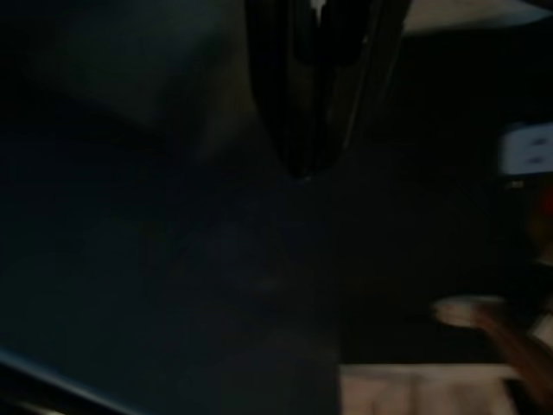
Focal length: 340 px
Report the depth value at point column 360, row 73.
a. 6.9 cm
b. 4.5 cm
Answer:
a. 6.9 cm
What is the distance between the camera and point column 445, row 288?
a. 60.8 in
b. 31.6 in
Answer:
b. 31.6 in
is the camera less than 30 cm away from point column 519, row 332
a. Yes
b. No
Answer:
b. No
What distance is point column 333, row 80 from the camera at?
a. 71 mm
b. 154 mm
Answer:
a. 71 mm
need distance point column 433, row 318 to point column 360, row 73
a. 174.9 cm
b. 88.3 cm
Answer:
b. 88.3 cm
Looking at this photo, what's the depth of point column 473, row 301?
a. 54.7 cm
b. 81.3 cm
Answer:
b. 81.3 cm
